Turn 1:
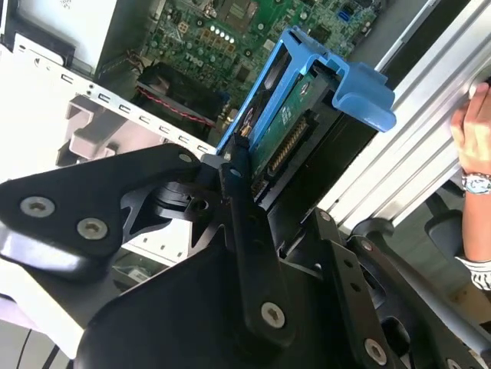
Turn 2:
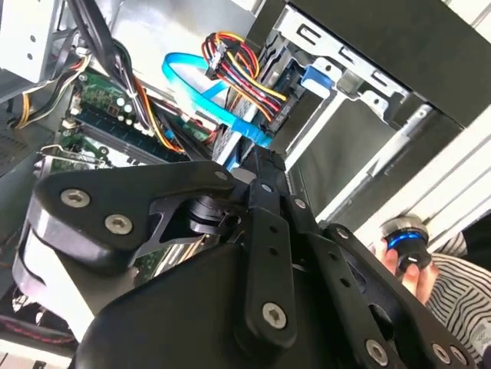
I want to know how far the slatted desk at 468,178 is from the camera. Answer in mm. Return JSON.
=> {"estimate_mm": 394}
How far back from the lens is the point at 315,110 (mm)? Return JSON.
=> {"estimate_mm": 186}
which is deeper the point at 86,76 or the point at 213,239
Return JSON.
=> {"estimate": "point at 86,76"}
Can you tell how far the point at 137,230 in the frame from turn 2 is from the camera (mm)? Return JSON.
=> {"estimate_mm": 73}
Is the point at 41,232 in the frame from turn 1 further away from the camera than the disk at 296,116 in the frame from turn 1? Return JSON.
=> {"estimate": false}
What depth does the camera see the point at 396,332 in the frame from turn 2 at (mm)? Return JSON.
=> {"estimate_mm": 91}
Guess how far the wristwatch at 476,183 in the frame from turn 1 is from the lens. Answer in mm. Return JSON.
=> {"estimate_mm": 500}
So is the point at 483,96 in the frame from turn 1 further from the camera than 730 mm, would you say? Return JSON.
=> {"estimate": false}
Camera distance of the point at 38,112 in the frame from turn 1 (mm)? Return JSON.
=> {"estimate_mm": 499}
